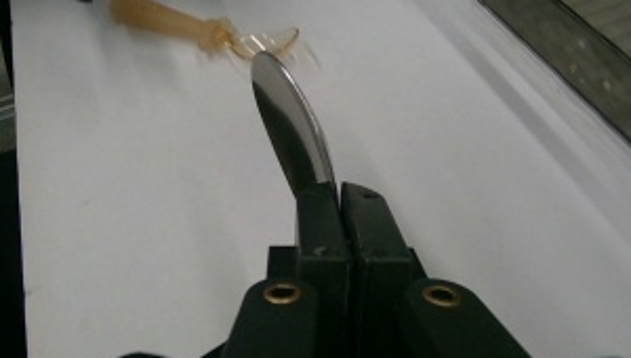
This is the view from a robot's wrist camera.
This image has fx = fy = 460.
Measured from the camera, point <93, 180> is 21 centimetres away.
Measured from the camera, point <550, 36> is 22 centimetres away.
Measured from the camera, point <171, 24> is 26 centimetres away.
Measured from the camera, point <87, 163> is 22 centimetres away.
